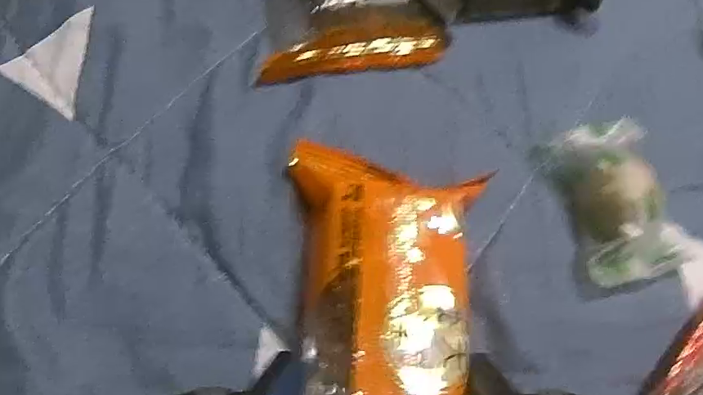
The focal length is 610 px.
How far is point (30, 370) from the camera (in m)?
0.148
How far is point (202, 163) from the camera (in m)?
0.181
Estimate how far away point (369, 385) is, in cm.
13.4
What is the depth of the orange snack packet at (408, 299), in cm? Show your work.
True span ≈ 4.0 cm
Opposite edges: (305, 287), (468, 306)
Apparent span = √((468 - 305)² + (306 - 287)²) = 164 px
Distance from the camera = focal length × true span / apparent span = 610 × 4.0 / 164 = 14.9 cm
